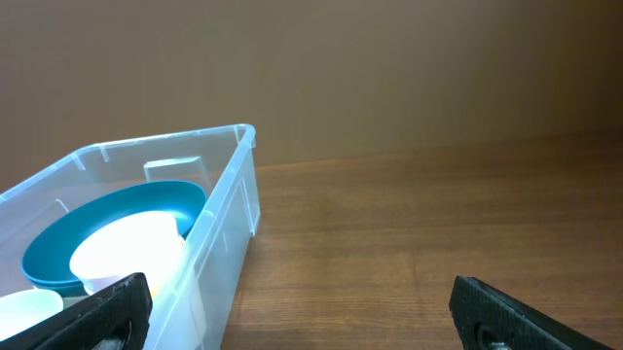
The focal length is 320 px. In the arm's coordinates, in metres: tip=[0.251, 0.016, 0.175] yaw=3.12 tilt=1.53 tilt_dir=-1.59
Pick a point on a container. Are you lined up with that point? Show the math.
Container: pixel (204, 157)
Spot straight below the gripper: below the picture
Error right in the picture ≈ -0.172 m
Error up in the picture ≈ 0.363 m
Picture right, in the arm's axes = (cos(yaw), sin(yaw)) = (cos(3.12), sin(3.12)) = (-1.000, 0.022)
Picture up, in the arm's axes = (-sin(yaw), cos(yaw)) = (-0.022, -1.000)
Move = error right × picture right + error up × picture up = -0.172 × (-1.000, 0.022) + 0.363 × (-0.022, -1.000) = (0.164, -0.367) m
New position = tip + move = (0.251, 0.016) + (0.164, -0.367) = (0.415, -0.351) m
Distance to move = √(0.164² + (-0.367)²) = 0.402 m
Lined up (within 0.02 m)? 0.402 ≥ 0.02, so no
